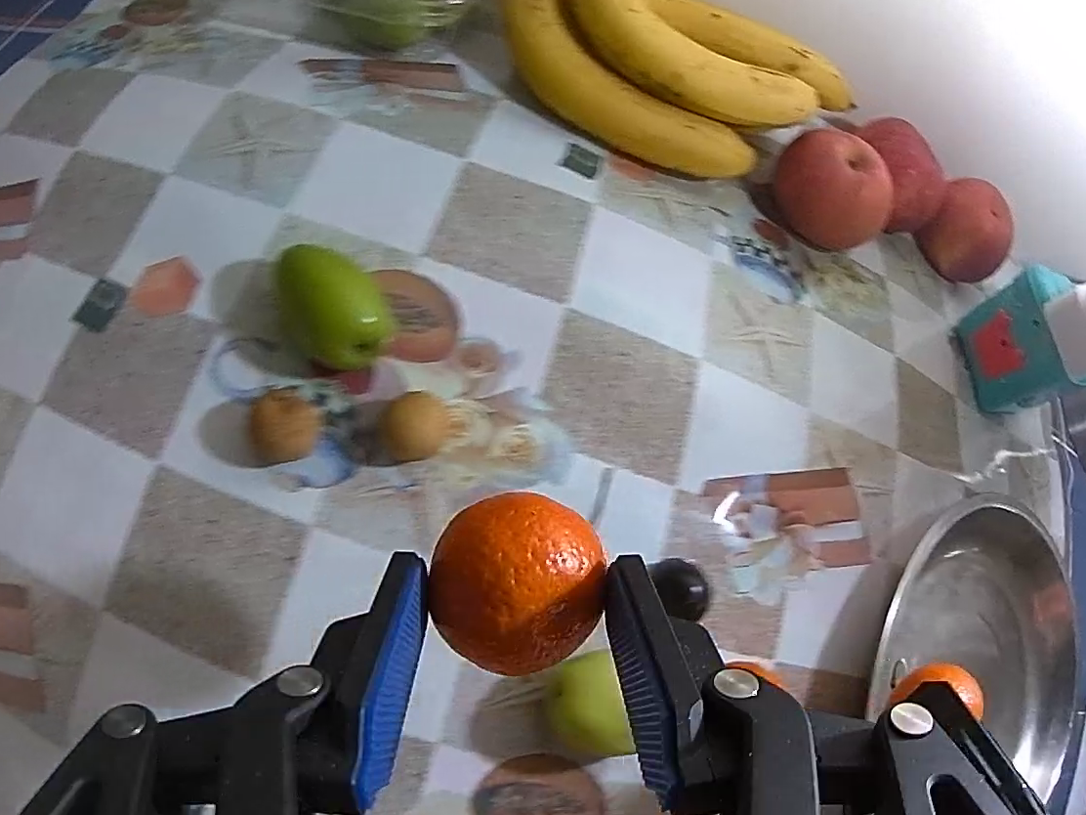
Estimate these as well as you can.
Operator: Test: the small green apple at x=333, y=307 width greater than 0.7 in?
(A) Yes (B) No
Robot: (A)
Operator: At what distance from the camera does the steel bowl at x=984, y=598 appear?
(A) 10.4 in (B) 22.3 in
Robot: (A)
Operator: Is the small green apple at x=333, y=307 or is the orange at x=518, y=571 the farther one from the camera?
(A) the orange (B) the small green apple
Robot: (B)
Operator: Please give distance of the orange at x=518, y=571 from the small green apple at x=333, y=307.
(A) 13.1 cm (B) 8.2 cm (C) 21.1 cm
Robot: (A)
